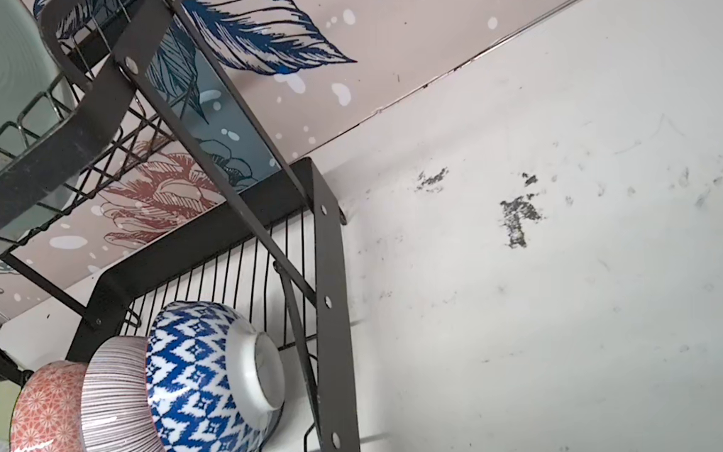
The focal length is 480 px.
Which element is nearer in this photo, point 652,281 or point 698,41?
point 652,281

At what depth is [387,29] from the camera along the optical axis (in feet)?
1.83

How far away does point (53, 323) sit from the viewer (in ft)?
2.08

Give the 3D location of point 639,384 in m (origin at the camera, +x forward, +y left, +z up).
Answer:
(0.271, -0.135, -0.077)

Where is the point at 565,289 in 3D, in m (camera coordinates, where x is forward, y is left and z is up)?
(0.324, -0.119, -0.039)

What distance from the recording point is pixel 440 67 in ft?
1.91

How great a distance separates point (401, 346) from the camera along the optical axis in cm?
34.4

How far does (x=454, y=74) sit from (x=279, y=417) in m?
0.38

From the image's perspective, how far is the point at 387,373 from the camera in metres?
0.33

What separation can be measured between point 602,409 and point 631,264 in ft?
0.29

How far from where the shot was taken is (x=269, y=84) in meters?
0.58

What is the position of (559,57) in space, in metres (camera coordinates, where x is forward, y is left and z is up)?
(0.477, -0.160, 0.132)

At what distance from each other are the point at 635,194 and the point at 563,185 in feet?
0.14

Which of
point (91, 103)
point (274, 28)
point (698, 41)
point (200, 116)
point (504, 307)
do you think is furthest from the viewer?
point (200, 116)

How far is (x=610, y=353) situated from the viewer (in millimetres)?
287

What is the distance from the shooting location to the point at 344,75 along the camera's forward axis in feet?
1.90

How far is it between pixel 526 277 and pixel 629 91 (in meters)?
0.16

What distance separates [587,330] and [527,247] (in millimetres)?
71

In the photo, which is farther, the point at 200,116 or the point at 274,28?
the point at 200,116

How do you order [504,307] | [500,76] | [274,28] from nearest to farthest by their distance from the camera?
[504,307] < [500,76] < [274,28]

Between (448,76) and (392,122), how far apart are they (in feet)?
0.22

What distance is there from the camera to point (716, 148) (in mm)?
347

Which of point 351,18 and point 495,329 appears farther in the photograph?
point 351,18
